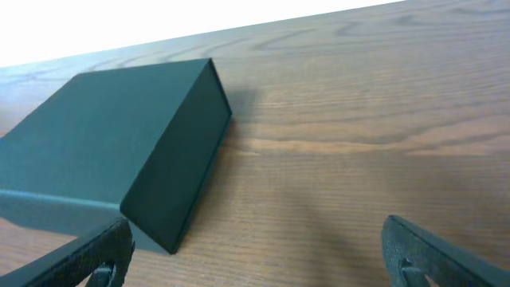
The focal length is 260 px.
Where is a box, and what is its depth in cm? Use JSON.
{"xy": [107, 155], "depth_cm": 20.5}
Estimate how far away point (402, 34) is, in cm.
37.5
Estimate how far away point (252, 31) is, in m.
0.51
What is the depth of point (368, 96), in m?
0.30
